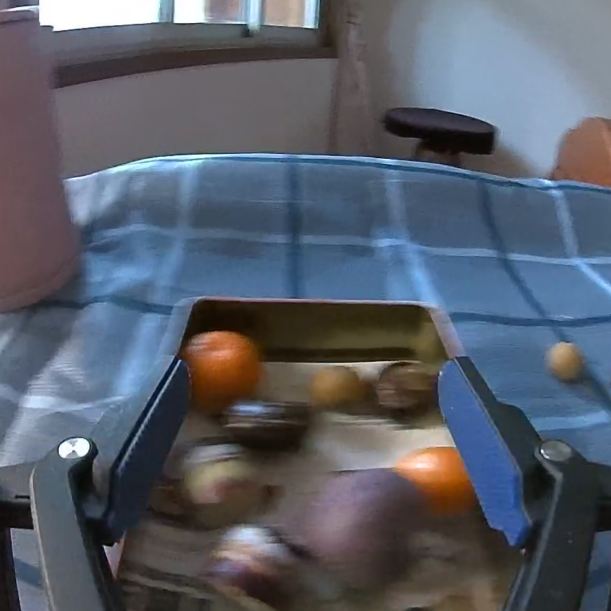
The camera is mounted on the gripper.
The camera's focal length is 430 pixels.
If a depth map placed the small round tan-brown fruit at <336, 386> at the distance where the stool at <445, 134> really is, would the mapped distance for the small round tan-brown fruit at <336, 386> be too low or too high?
too high
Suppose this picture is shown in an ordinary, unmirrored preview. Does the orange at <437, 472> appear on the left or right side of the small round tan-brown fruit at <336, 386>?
right
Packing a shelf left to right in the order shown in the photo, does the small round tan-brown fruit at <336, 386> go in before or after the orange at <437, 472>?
before
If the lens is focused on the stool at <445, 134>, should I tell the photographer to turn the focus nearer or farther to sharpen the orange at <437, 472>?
nearer
